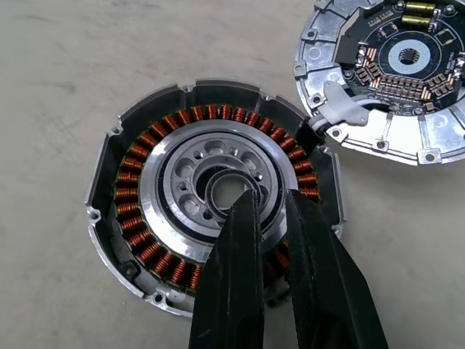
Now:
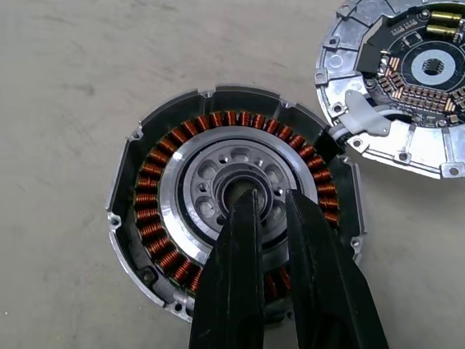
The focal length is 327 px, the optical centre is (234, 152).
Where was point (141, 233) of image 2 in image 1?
[121, 227]
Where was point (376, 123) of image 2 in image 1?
[354, 113]
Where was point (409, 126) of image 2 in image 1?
[386, 115]
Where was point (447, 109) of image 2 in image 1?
[423, 97]
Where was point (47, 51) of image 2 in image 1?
[27, 50]
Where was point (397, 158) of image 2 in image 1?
[375, 146]
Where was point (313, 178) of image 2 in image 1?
[294, 169]
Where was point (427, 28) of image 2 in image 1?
[402, 18]
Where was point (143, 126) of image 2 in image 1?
[123, 121]
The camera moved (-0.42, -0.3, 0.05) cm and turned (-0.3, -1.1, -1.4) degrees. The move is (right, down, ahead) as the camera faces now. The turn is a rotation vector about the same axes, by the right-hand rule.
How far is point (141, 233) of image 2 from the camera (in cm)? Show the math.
Match in image 1: (121, 227)
Lens distortion: small
Corrected for the turn = (121, 227) rotated by (0.3, 1.1, 1.4) degrees = (126, 222)
Parallax in x = 126 - 141 = -15 px
Pixels from centre = 126 - 234 = -108 px
Depth = (focal length * move right - pixels from centre * move ahead) / parallax = (327 * (-0.42) - (-108) * 0.05) / (-15) = (-137.34 - (-5.4)) / (-15) = -131.94 / (-15) = 8.8 cm
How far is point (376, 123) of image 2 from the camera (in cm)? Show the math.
Match in image 1: (354, 113)
Lens distortion: small
Corrected for the turn = (354, 113) rotated by (0.3, 1.1, 1.4) degrees = (362, 114)
Parallax in x = 362 - 376 = -14 px
Pixels from centre = 362 - 234 = 128 px
Depth = (focal length * move right - pixels from centre * move ahead) / parallax = (327 * (-0.42) - 128 * 0.05) / (-14) = (-137.34 - 6.4) / (-14) = -143.74 / (-14) = 10.3 cm
